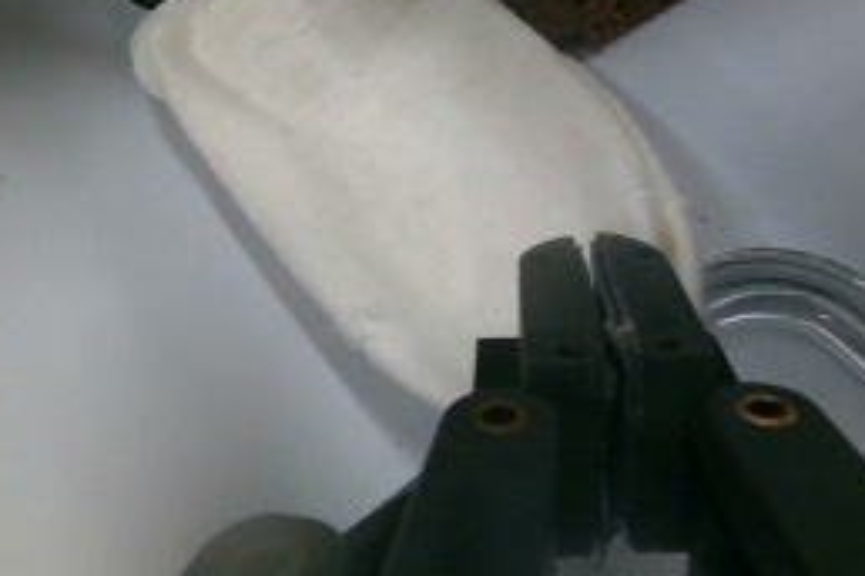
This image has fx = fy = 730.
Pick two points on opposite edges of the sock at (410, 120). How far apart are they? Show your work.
Real span ~ 8.3 cm
Opposite edges: (243, 243), (532, 31)
Span in pixels = sqrt((532 - 243)**2 + (243 - 31)**2) = 358 px
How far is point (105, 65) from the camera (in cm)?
21.0
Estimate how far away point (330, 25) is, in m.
0.168
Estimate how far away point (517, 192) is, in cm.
12.6
